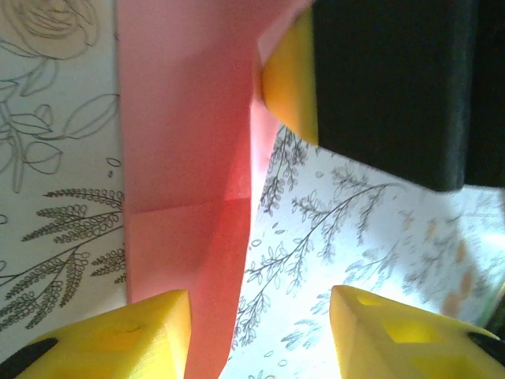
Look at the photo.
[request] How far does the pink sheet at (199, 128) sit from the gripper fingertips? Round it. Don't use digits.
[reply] seven centimetres
